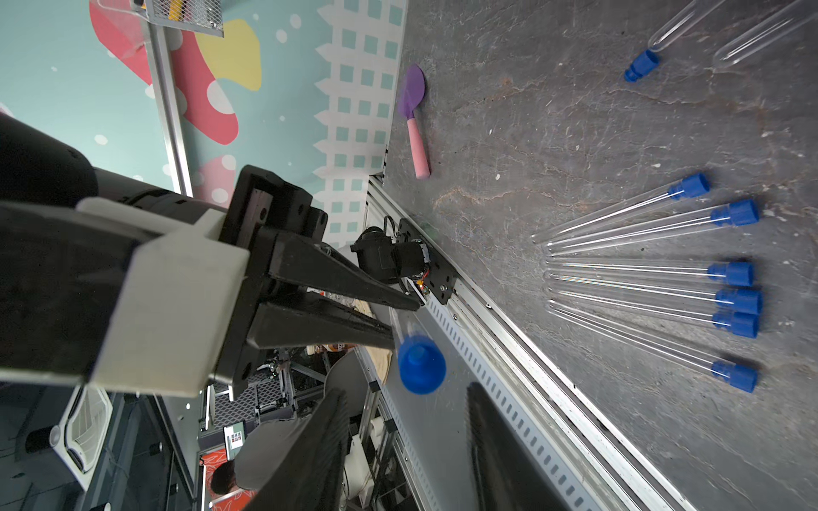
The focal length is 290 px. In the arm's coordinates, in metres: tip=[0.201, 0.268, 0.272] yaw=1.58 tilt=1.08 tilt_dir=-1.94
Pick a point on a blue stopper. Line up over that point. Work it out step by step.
Blue stopper: pixel (646, 62)
Spot straight below the gripper: (697, 296)
Offset right in the picture ≈ -0.043 m
Offset up in the picture ≈ 0.172 m
Picture right, in the arm's axes = (cos(yaw), sin(yaw)) = (cos(1.58), sin(1.58)) = (-0.009, 1.000)
Picture up, in the arm's axes = (-sin(yaw), cos(yaw)) = (-1.000, -0.009)
Move = offset right × picture right + offset up × picture up = -0.043 × (-0.009, 1.000) + 0.172 × (-1.000, -0.009) = (-0.172, -0.045) m
New position = tip + move = (0.201, 0.268) + (-0.172, -0.045) = (0.029, 0.223) m
Distance to move = √((-0.172)² + (-0.045)²) = 0.178 m
Lined up before moving (within 0.02 m)? 0.178 ≥ 0.02, so no
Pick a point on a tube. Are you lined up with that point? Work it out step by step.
Tube: pixel (691, 187)
Spot straight below the gripper: (697, 296)
Offset right in the picture ≈ -0.007 m
Offset up in the picture ≈ 0.078 m
Picture right, in the arm's axes = (cos(yaw), sin(yaw)) = (cos(1.58), sin(1.58)) = (-0.009, 1.000)
Picture up, in the arm's axes = (-sin(yaw), cos(yaw)) = (-1.000, -0.009)
Move = offset right × picture right + offset up × picture up = -0.007 × (-0.009, 1.000) + 0.078 × (-1.000, -0.009) = (-0.078, -0.008) m
New position = tip + move = (0.201, 0.268) + (-0.078, -0.008) = (0.123, 0.260) m
Distance to move = √((-0.078)² + (-0.008)²) = 0.078 m
Lined up (within 0.02 m)? 0.078 ≥ 0.02, so no
